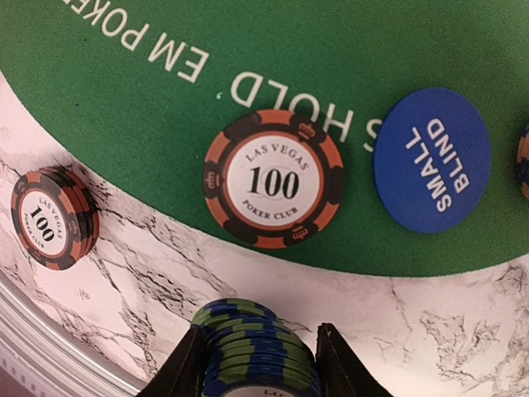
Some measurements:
So is the blue small-blind button at (x=431, y=161) left of the fingers, or right of them? right
how far till the fingertips are even with the blue small-blind button at (x=431, y=161)
Give it in meters. Just the number. 0.015
